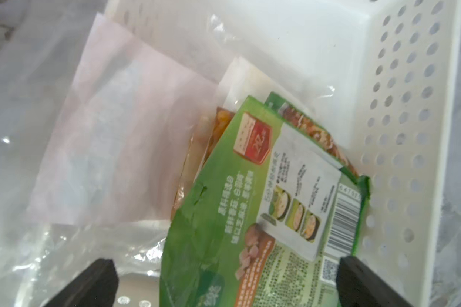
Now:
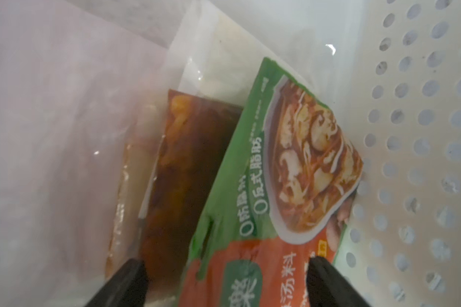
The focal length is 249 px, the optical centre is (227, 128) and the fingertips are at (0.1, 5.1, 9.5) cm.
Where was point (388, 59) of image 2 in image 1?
[378, 98]
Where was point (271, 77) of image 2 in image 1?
[274, 103]
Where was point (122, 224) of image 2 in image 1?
[184, 185]
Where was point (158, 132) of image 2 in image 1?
[208, 132]
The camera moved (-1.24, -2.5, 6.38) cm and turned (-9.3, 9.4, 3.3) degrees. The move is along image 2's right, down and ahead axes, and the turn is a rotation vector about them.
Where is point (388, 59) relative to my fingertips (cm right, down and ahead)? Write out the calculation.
Same point in image 1: (378, 98)
Lens distortion: small
With the camera's turn undone = (378, 98) rotated by (9.3, -9.4, -3.3) degrees = (328, 53)
Parallax in x = 328 - 388 = -60 px
Pixels from centre = 328 - 227 = 101 px
Depth = (focal length · move right - pixels from centre · move ahead) / parallax = (249 · (-1.24) - 101 · 6.38) / (-60) = (-308.76 - 644.38) / (-60) = -953.14 / (-60) = 15.9 cm
Right of the camera ≈ 10.3 cm
Down from the camera ≈ -4.1 cm
Offset = (right, down, depth) - fingertips = (10.3, -4.1, 15.9) - (0.1, 5.1, 9.5) = (10.2, -9.2, 6.4) cm
Between the fingers? no
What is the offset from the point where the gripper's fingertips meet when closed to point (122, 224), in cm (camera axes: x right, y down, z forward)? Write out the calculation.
Same point in image 1: (184, 185)
Lens distortion: small
With the camera's turn undone = (184, 185) rotated by (9.3, -9.4, -3.3) degrees = (144, 149)
Parallax in y = 149 - 224 = -75 px
Pixels from centre = 149 - 128 = 21 px
Depth = (focal length · move down - pixels from centre · move ahead) / parallax = (249 · (-2.5) - 21 · 6.38) / (-75) = (-622.5 - 133.98) / (-75) = -756.48 / (-75) = 10.1 cm
Right of the camera ≈ -4.3 cm
Down from the camera ≈ 3.6 cm
Offset = (right, down, depth) - fingertips = (-4.3, 3.6, 10.1) - (0.1, 5.1, 9.5) = (-4.4, -1.5, 0.6) cm
Between the fingers? maybe
